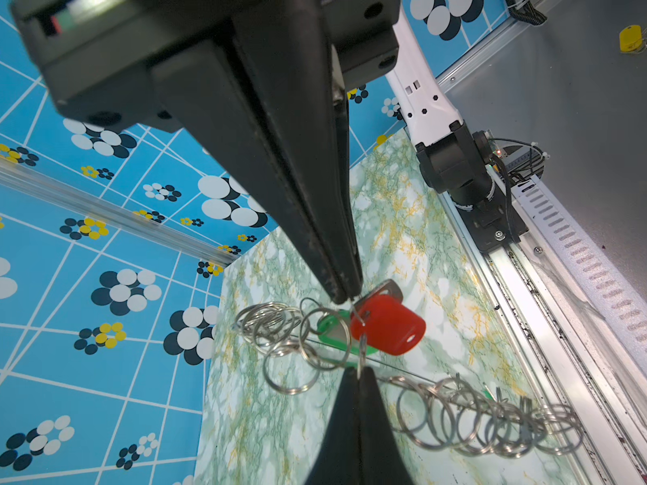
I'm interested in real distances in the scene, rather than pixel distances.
How far is the point at (135, 452) to the point at (385, 218)?
0.686 metres
How far away from the viewer does the point at (467, 351) sit?
0.351 metres
Quick one: depth of the point at (195, 82)?
0.068 metres
distance camera the point at (385, 218)
0.539 metres
